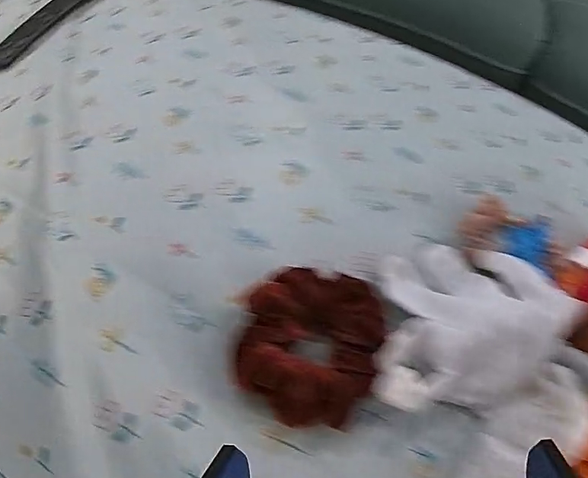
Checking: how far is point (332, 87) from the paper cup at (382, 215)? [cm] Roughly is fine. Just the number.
Not in this picture
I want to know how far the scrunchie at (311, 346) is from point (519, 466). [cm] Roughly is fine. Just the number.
12
